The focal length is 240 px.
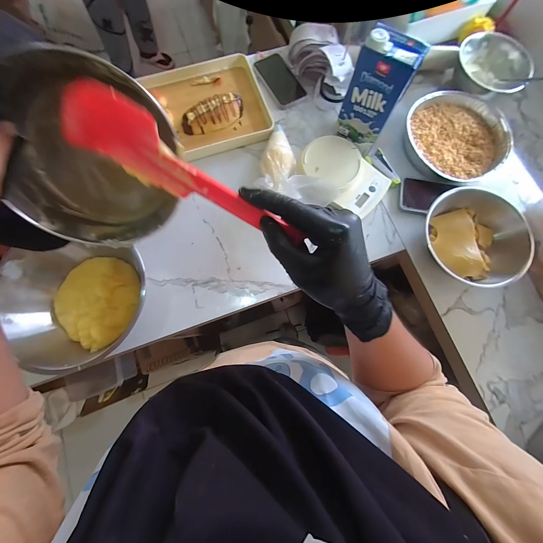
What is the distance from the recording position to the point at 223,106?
0.53m

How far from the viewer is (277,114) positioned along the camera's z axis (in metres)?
0.58

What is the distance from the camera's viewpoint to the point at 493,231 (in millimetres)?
478

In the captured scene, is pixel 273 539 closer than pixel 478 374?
Yes

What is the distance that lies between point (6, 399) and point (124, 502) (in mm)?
179

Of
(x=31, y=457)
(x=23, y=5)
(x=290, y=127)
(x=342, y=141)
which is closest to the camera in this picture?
(x=31, y=457)

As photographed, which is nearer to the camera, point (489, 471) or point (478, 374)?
point (489, 471)

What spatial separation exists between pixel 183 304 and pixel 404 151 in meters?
0.59

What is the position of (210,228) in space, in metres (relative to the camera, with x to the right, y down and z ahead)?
(-0.128, -0.091, 0.508)

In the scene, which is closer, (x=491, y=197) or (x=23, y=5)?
(x=491, y=197)

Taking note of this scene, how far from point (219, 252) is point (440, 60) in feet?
2.21

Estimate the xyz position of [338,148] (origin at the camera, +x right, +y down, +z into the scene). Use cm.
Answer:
(14.2, -26.1, 51.1)

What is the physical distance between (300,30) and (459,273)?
64.7 cm

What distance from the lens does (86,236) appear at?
259mm

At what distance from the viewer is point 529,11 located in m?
0.54

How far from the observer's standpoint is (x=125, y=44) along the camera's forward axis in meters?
1.42

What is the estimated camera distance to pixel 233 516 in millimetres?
133

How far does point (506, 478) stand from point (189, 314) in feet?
1.46

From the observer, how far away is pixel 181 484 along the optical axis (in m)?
0.15

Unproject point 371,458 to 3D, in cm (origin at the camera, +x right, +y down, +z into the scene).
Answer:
(6.4, 12.0, 15.5)

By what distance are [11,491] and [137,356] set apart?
0.69m

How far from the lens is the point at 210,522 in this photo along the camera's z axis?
0.13 m

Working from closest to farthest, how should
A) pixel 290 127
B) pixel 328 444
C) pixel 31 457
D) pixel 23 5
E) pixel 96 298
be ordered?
pixel 328 444 → pixel 31 457 → pixel 96 298 → pixel 290 127 → pixel 23 5
